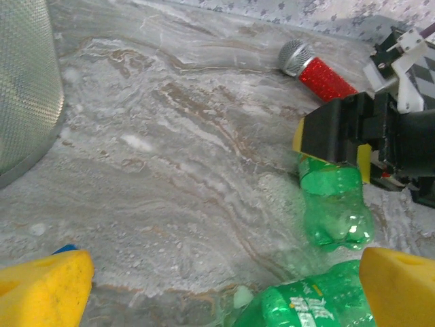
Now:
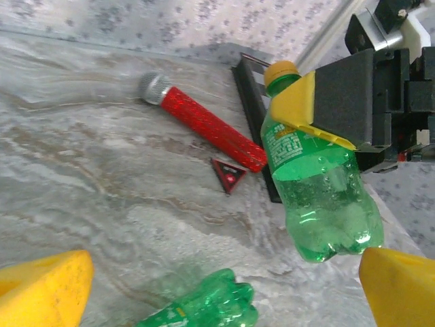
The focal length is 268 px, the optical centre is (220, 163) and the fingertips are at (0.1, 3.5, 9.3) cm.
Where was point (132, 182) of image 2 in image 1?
[265, 150]
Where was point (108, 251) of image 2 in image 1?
[239, 211]
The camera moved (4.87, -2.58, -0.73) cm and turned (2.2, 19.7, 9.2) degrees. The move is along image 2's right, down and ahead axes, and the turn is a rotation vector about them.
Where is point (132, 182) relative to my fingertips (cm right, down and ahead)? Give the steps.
Same point in image 1: (265, 150)
Lens distortion: small
Corrected for the turn = (265, 150) rotated by (-2.2, -19.7, -9.2) degrees = (170, 161)
Shift in x = 170 - 132 = 38 px
Pixels from centre = 170 - 220 = -50 px
Depth = (focal length * move right - pixels from centre * move ahead) / shift = (268 * 4.87 - (-50) * (-0.73)) / 38 = (1305.16 - 36.5) / 38 = 1268.66 / 38 = 33.4 cm
Right of the camera = (x - centre x) * depth / focal length = (132 - 220) * 33.4 / 268 = -11.0 cm
Down from the camera = (y - centre y) * depth / focal length = (182 - 163) * 33.4 / 268 = 2.4 cm
From the fingertips = (right, down, depth) - fingertips = (-11.0, 2.4, 33.4) - (0.1, 3.5, 9.3) = (-11.1, -1.1, 24.1) cm
Would closing now pinch that exact spot? no
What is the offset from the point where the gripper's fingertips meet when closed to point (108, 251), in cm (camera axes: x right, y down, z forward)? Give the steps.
Same point in image 1: (239, 211)
Lens distortion: small
Corrected for the turn = (239, 211) rotated by (-2.2, -19.7, -9.2) degrees = (154, 227)
Shift in x = 154 - 108 = 46 px
Pixels from centre = 154 - 220 = -66 px
Depth = (focal length * move right - pixels from centre * move ahead) / shift = (268 * 4.87 - (-66) * (-0.73)) / 46 = (1305.16 - 48.18) / 46 = 1256.98 / 46 = 27.3 cm
Right of the camera: about -11.6 cm
Down from the camera: about 9.1 cm
From the fingertips = (right, down, depth) - fingertips = (-11.6, 9.1, 27.3) - (0.1, 3.5, 9.3) = (-11.7, 5.6, 18.0) cm
Would closing now pinch that exact spot? no
